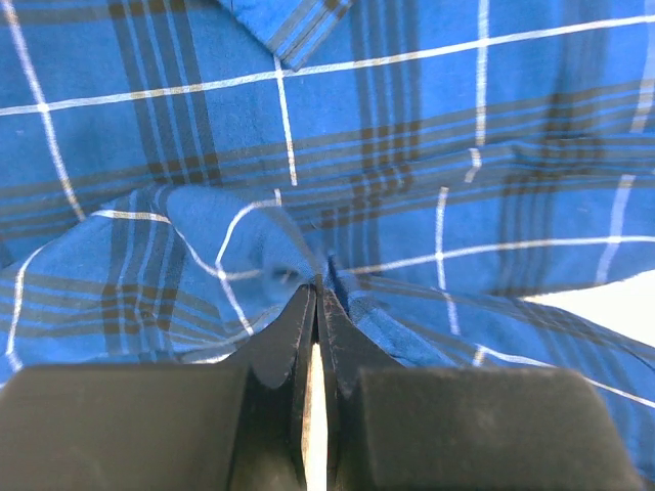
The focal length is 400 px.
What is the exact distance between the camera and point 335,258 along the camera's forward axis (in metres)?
0.26

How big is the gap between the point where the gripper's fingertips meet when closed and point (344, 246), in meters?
0.12

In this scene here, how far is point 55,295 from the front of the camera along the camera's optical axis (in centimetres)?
21.2

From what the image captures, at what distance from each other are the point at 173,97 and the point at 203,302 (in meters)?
0.11

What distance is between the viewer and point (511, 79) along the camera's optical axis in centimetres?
24.6

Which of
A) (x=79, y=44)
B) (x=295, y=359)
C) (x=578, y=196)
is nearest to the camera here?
(x=295, y=359)

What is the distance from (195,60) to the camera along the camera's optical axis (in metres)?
0.21

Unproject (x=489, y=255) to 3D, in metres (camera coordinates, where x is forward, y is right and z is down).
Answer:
(0.279, 0.119, 0.004)

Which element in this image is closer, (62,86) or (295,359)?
(295,359)

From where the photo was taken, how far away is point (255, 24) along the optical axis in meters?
0.20

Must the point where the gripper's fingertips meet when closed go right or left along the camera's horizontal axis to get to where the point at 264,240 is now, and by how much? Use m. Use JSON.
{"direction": "left", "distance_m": 0.025}

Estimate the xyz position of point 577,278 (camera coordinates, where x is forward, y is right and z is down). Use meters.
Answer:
(0.287, 0.187, 0.021)

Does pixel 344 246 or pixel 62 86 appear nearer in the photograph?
pixel 62 86

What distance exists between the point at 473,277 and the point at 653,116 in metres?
0.17

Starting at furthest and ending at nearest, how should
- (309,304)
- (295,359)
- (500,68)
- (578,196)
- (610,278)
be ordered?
(610,278) > (578,196) > (500,68) > (309,304) > (295,359)

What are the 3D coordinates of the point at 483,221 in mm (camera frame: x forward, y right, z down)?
(274, 112, -19)

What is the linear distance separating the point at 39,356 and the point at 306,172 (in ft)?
0.57

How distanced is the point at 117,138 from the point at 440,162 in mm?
190

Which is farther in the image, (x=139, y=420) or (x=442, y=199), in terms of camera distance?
(x=442, y=199)

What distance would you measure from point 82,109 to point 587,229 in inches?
12.66

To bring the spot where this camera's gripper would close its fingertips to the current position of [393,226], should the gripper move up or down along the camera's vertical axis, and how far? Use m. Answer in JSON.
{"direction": "up", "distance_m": 0.033}

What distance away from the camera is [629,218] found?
27.2cm

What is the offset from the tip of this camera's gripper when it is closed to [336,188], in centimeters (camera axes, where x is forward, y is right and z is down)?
(9.9, 1.2, -5.5)

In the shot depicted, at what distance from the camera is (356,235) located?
0.26 m

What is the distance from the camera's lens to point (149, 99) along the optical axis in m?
0.22

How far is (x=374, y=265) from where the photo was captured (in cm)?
27.1

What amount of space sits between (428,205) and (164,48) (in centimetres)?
18.1
